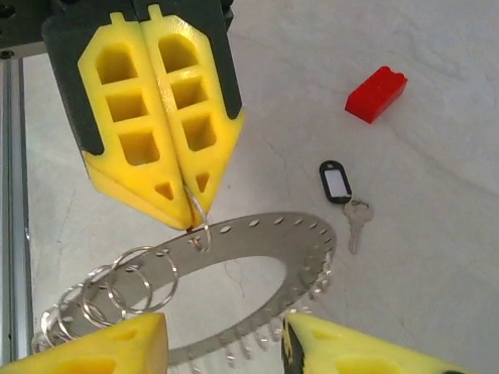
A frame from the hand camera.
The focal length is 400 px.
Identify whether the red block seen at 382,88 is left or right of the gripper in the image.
right

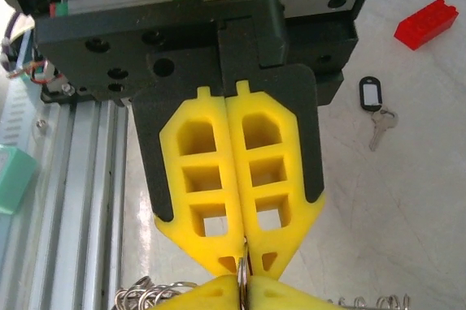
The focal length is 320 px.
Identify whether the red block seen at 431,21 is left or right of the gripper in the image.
right

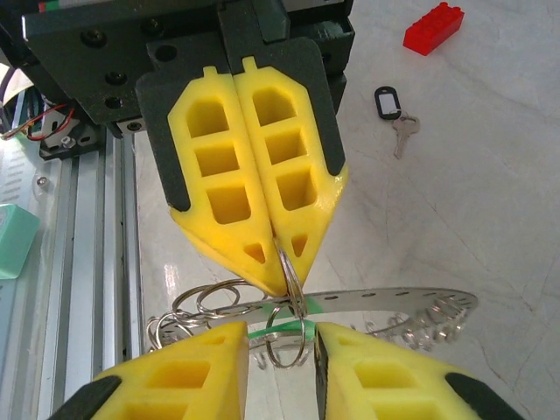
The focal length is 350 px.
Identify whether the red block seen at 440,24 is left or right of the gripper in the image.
right

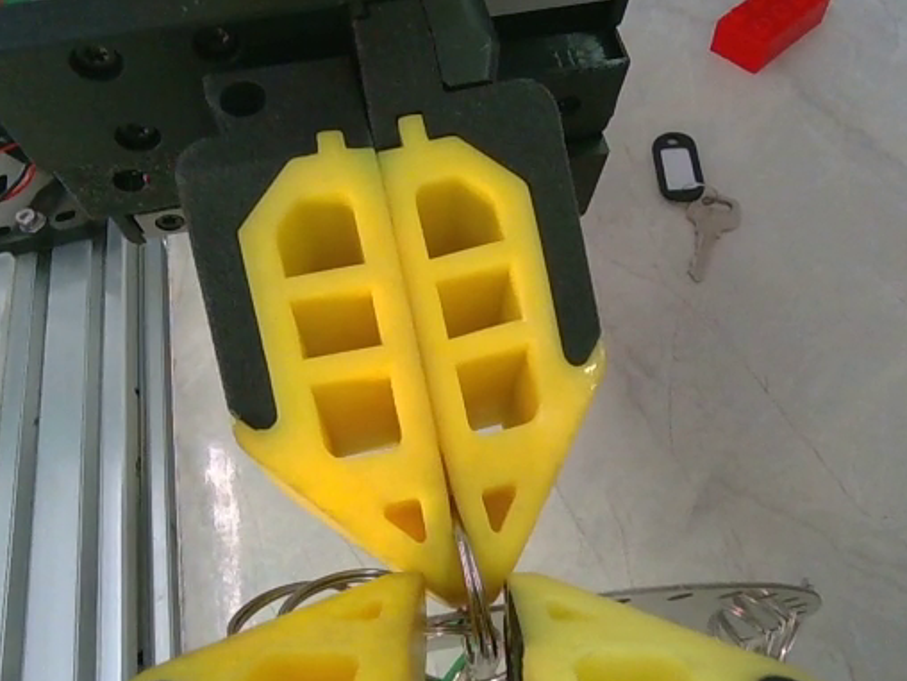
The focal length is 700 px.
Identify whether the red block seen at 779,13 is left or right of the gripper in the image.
right

